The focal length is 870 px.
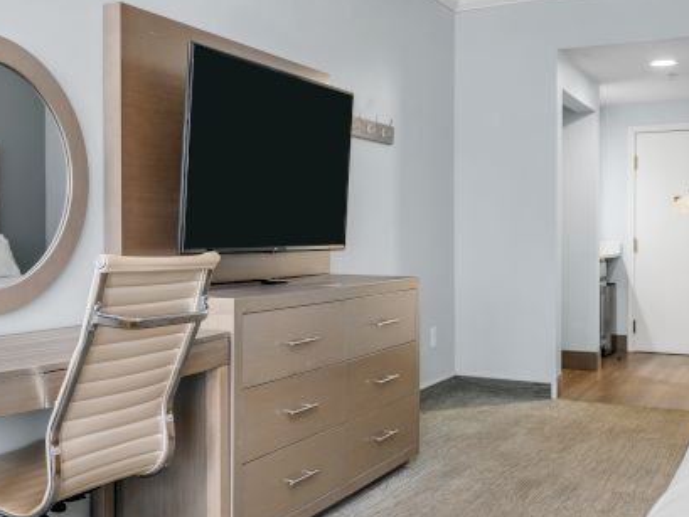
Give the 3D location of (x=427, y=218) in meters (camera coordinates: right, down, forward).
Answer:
(0.50, -0.24, 5.30)

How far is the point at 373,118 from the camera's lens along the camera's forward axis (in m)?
4.64

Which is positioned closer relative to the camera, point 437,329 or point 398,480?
point 398,480

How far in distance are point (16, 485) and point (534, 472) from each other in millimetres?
2407

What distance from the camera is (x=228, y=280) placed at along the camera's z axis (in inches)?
131

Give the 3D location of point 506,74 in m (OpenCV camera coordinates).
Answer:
(1.03, -1.17, 5.60)

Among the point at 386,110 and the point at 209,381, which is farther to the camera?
the point at 386,110

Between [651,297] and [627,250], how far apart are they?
0.46 m

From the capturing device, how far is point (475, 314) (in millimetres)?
5727

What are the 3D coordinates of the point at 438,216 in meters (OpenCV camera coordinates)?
(0.59, -0.26, 5.49)

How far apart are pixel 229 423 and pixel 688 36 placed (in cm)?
388

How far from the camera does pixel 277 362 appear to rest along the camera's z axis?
9.37ft

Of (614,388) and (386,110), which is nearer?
(386,110)

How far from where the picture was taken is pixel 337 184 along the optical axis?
381cm

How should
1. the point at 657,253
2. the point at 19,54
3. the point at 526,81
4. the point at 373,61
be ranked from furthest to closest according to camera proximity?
the point at 657,253
the point at 526,81
the point at 373,61
the point at 19,54

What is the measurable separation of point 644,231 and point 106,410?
6649 millimetres

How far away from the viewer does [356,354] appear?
337 cm

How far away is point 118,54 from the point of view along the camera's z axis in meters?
2.77

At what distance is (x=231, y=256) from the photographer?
3356 millimetres

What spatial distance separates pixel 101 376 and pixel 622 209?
21.9ft

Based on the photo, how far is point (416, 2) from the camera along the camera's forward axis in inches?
202

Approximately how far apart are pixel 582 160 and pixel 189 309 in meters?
5.31

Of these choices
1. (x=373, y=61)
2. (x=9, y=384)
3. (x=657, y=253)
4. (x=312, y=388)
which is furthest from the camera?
(x=657, y=253)
